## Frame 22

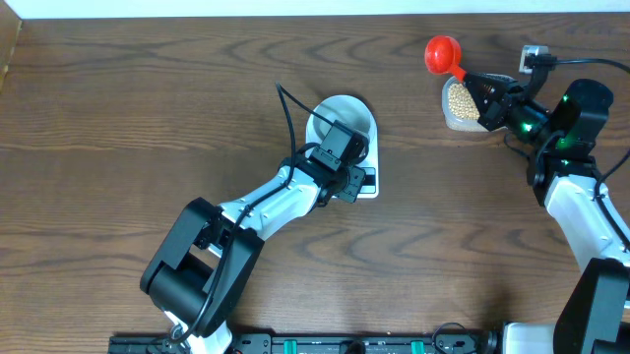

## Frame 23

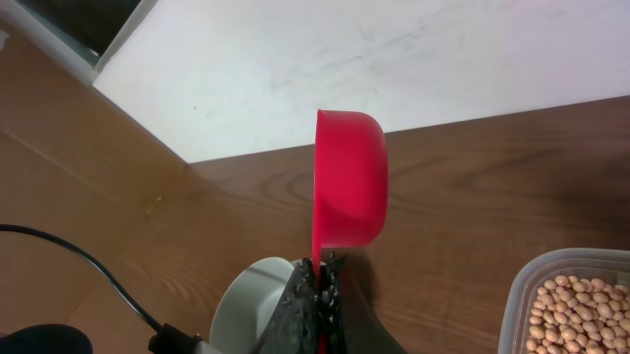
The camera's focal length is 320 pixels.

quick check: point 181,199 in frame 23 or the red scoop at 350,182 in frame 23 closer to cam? Pretty sure it's the red scoop at 350,182 in frame 23.
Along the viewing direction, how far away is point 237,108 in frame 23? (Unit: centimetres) Its depth is about 64.8 cm.
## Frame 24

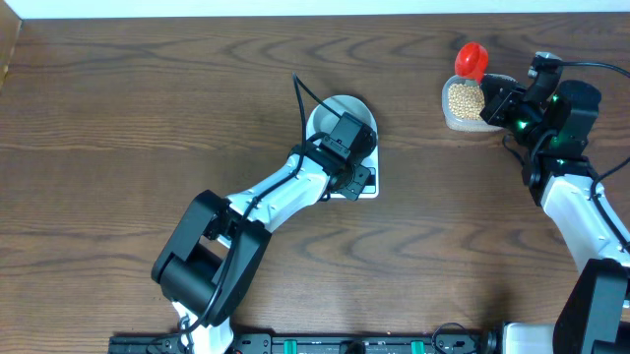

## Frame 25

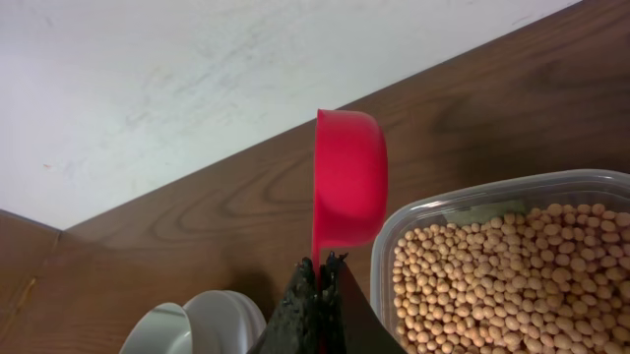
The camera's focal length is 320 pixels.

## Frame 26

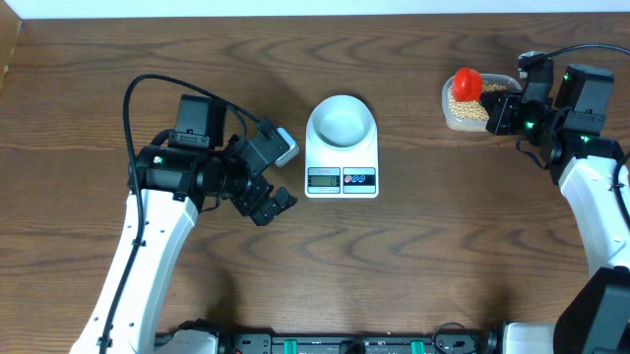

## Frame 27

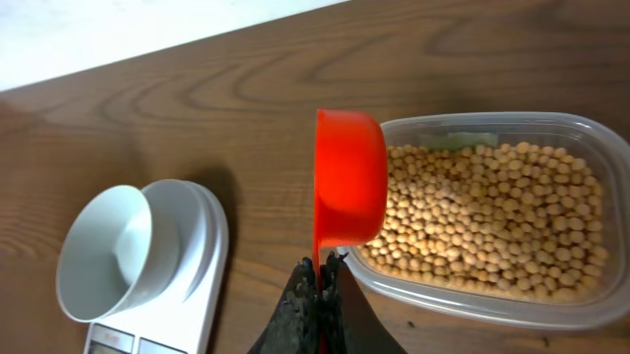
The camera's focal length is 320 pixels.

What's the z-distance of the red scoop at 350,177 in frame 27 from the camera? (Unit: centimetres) It's about 9.6 cm away.
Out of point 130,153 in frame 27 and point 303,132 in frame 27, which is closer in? I'd say point 303,132 in frame 27.
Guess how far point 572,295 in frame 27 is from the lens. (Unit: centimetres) Somewhere near 16.6 cm.
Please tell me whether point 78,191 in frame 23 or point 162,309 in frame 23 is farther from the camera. Point 78,191 in frame 23.
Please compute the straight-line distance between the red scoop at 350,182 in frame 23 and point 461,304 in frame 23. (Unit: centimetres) About 26.0 cm.
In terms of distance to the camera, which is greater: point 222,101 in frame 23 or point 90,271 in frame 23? That's point 90,271 in frame 23.
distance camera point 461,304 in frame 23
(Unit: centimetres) Maybe 28.7 cm.
